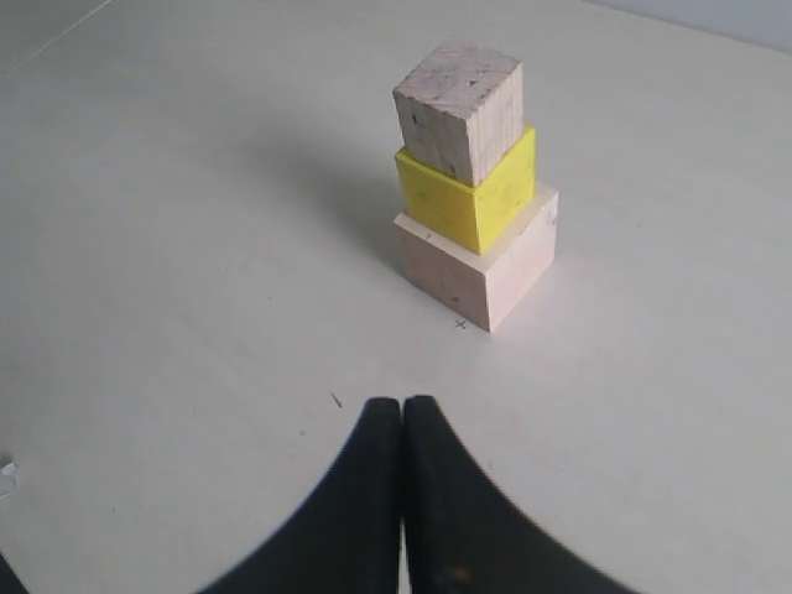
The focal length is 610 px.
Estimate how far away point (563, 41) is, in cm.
62.3
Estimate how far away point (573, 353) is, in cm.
43.2
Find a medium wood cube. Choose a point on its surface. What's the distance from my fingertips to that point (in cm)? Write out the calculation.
Where the fingertips would meet: at (402, 442), depth ≈ 12.0 cm
Medium wood cube: at (460, 99), depth ≈ 31.1 cm
Forward = object depth − fingertip depth = 31.1 − 12.0 = 19.1 cm
Right of the fingertips ≈ 3.2 cm
Down from the fingertips ≈ -12.1 cm
Straight-line distance = √(forward² + right² + down²) = √(19.1² + 3.2² + (-12.1)²) = 22.8 cm
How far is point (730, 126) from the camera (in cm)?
52.8
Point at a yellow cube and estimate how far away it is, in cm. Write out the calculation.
Position in the image: (472, 215)
Edges: (408, 207), (534, 184)
Apparent span = √((534 − 408)² + (207 − 184)²) = 128 px
Real span ≈ 8.3 cm
Distance = focal length × real span ÷ apparent span = 610 × 8.3 ÷ 128 = 39.6 cm
